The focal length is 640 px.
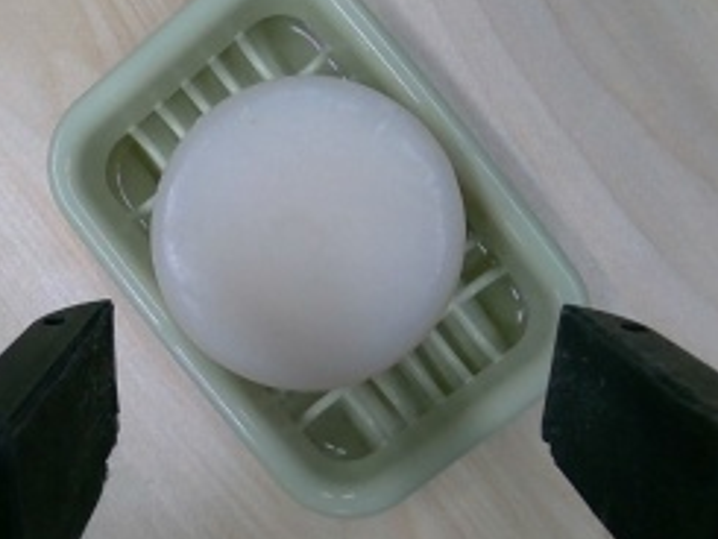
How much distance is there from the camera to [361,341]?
4.99 inches

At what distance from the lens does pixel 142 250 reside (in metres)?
0.144

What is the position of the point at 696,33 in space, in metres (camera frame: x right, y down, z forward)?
(0.085, -0.060, 0.178)

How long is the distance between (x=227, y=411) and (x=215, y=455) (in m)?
0.040

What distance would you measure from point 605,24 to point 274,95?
10.0cm

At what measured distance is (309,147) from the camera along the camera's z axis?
0.123 metres

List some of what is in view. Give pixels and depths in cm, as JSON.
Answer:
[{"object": "pale green soap dish", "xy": [92, 162], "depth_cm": 14.2}, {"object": "round white soap bar", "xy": [309, 229], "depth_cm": 12.4}]

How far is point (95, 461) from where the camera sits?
0.084 m

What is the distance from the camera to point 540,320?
6.15 inches

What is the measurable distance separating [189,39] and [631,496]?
0.122 metres

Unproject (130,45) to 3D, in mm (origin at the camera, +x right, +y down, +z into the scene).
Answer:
(-63, -62, 170)

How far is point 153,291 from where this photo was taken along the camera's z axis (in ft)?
0.467

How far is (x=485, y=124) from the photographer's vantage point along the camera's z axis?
0.177 m

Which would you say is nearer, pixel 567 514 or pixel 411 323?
pixel 411 323

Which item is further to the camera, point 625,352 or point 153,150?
point 153,150

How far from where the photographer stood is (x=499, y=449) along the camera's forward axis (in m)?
0.182

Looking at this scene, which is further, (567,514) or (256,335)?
(567,514)
